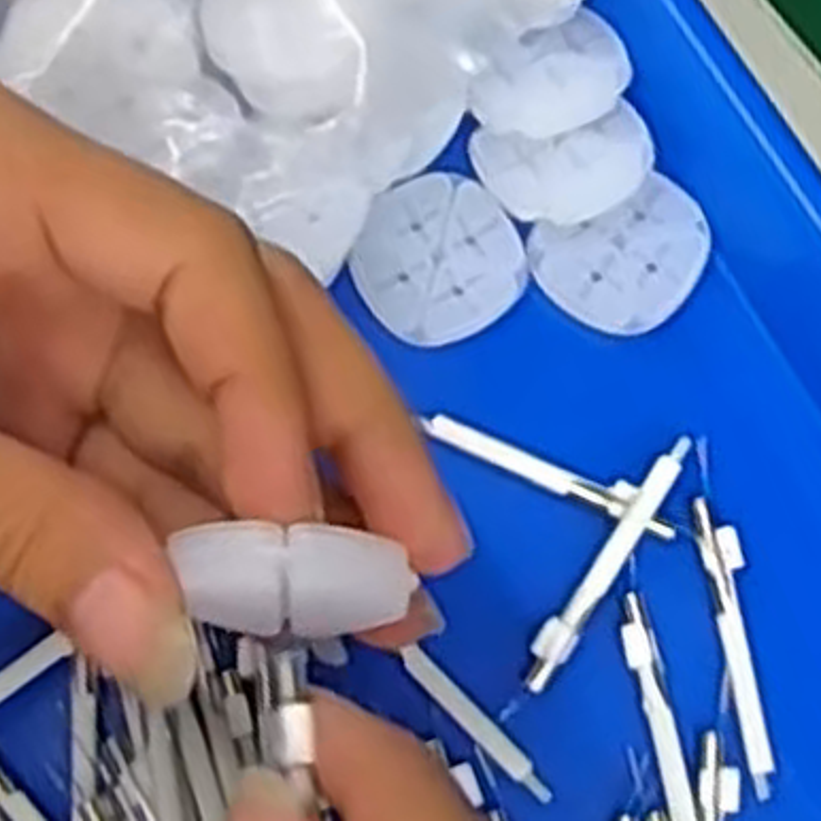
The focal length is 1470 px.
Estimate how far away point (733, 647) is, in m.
0.293
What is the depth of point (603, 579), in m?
0.295
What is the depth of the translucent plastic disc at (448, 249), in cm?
31.7
